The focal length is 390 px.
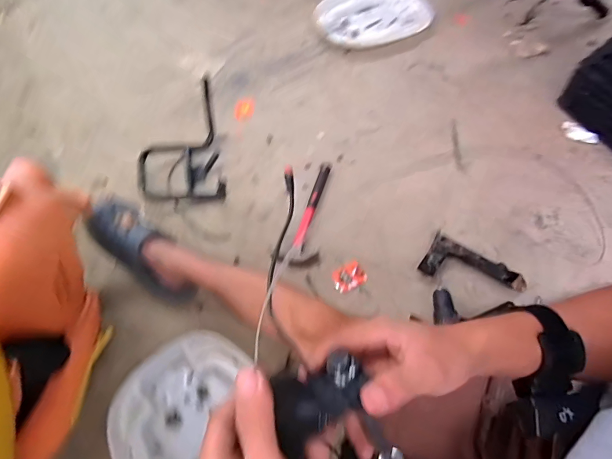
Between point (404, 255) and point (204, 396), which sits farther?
point (404, 255)

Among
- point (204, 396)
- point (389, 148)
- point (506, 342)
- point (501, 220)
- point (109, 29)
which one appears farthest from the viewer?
point (109, 29)

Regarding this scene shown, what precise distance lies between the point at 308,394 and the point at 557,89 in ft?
3.878

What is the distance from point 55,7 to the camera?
50.96 inches

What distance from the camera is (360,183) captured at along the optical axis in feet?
3.068

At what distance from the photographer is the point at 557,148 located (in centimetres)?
96.9

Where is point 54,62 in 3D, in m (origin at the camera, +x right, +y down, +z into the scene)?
(-0.779, -0.517, 1.201)

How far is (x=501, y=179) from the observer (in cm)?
92.8

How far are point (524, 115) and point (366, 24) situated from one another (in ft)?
1.850

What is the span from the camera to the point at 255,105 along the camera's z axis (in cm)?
107.2

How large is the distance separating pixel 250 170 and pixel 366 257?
35.8 centimetres

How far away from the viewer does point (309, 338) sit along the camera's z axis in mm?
538

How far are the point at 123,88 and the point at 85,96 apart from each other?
0.117 meters

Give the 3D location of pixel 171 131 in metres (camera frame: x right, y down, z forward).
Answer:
(-0.360, -0.261, 1.036)

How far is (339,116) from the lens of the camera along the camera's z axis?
105.3cm

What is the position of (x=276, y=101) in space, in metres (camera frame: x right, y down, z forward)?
(-0.083, -0.357, 1.086)

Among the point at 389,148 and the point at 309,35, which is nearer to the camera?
the point at 389,148

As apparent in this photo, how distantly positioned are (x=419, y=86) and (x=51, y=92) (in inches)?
42.46

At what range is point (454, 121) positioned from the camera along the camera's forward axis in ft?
3.258

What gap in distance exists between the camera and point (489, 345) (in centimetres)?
30.6

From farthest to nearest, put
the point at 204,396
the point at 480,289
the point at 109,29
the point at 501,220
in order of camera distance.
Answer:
the point at 109,29 → the point at 501,220 → the point at 480,289 → the point at 204,396

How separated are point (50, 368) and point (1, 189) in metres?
0.252

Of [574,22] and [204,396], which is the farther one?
[574,22]
